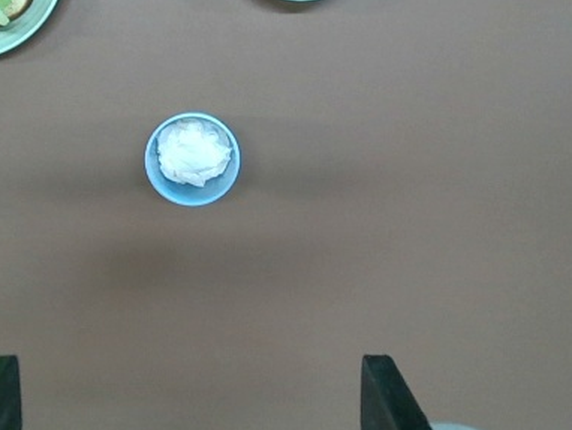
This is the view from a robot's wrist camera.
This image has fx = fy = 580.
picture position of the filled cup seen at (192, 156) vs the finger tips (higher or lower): higher
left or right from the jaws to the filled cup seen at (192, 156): left
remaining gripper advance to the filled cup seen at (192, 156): 36.0 centimetres
